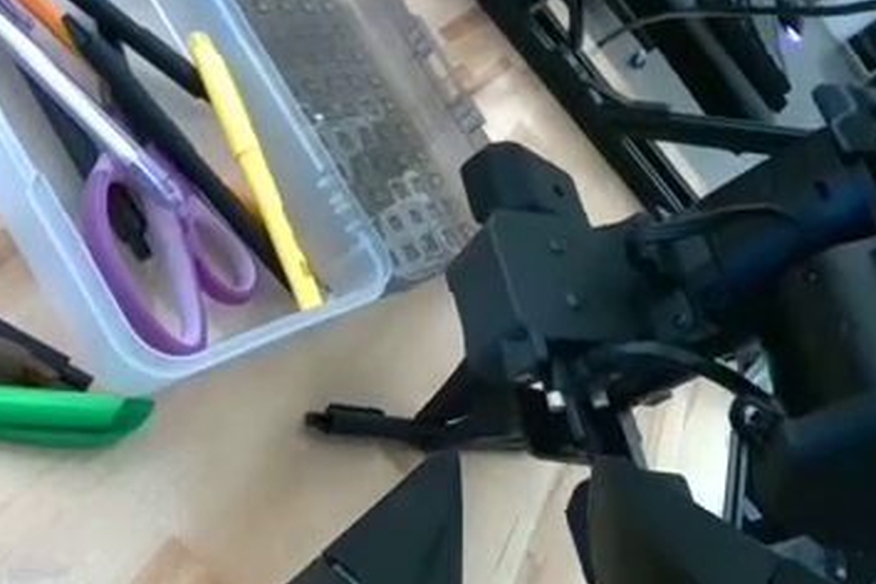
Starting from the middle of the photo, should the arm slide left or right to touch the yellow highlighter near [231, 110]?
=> left
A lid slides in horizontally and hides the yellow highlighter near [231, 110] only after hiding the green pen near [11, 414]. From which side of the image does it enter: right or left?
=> left
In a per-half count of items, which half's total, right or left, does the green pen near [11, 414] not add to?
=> right
